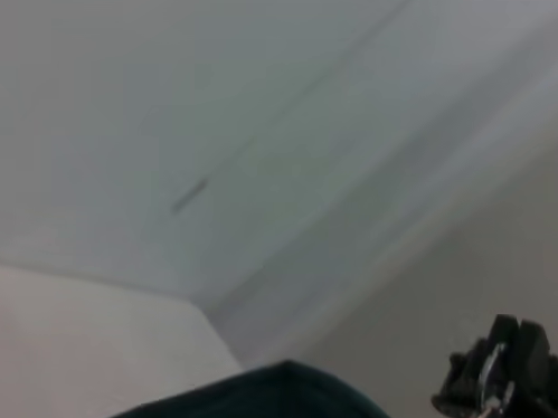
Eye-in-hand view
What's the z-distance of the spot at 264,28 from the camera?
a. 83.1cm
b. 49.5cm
b. 49.5cm
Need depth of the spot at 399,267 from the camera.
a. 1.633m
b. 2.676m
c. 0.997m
a. 1.633m
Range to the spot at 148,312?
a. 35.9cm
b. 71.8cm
b. 71.8cm
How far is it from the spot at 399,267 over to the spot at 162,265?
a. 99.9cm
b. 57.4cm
a. 99.9cm
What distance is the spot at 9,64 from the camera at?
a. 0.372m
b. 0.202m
a. 0.372m
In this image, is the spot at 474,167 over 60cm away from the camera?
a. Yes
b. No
a. Yes
